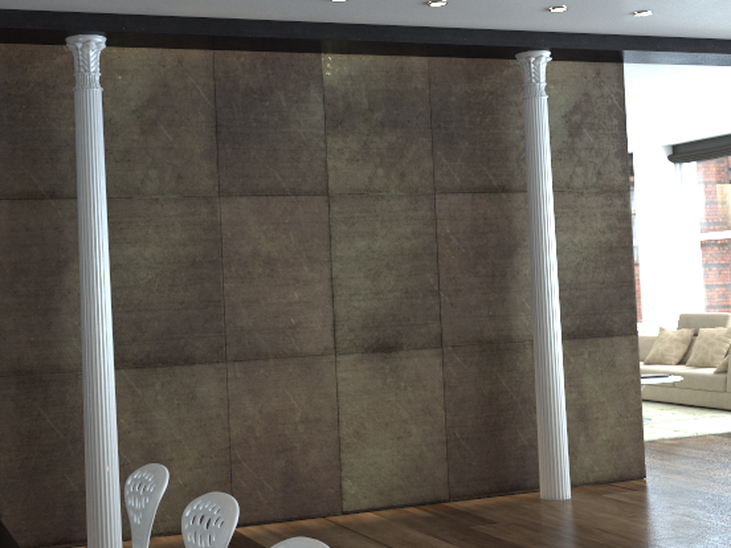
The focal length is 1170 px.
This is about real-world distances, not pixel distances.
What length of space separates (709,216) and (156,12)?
981 centimetres

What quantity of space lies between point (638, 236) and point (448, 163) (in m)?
8.09

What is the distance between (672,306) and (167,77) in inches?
378

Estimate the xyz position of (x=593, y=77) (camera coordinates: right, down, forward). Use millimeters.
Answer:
(1577, -1365, 8240)

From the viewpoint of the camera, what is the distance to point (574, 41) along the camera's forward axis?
7.67m

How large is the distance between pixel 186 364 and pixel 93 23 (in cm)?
207

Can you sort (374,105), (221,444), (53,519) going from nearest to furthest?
(53,519) → (221,444) → (374,105)

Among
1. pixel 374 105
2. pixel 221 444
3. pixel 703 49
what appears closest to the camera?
pixel 221 444

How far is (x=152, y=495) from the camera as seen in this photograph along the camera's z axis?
391 centimetres

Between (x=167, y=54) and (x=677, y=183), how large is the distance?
31.4 ft

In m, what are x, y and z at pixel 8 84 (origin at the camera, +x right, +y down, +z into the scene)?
(-2.04, -1.09, 6.57)

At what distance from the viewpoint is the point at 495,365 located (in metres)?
7.86

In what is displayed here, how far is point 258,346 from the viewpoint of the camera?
23.5ft

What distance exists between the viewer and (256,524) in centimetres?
715

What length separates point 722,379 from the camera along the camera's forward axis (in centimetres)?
1186

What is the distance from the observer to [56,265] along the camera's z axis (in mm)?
6661

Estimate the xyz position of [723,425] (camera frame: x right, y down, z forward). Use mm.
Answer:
(3201, 1356, 10839)

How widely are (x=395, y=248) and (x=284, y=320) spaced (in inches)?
35.2

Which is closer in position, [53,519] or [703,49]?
[53,519]

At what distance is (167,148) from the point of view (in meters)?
6.95

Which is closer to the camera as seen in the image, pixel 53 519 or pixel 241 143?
pixel 53 519

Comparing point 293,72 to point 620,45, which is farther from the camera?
point 620,45

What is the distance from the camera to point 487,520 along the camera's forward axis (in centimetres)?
708
